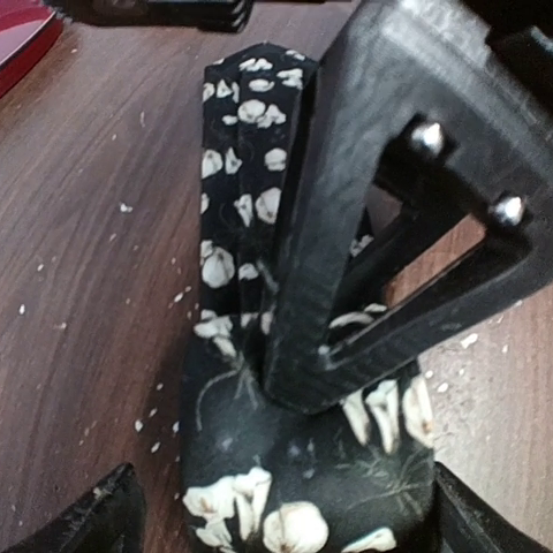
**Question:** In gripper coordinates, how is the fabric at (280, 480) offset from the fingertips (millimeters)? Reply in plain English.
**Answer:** 0 millimeters to the right, 16 millimeters up and 10 millimeters back.

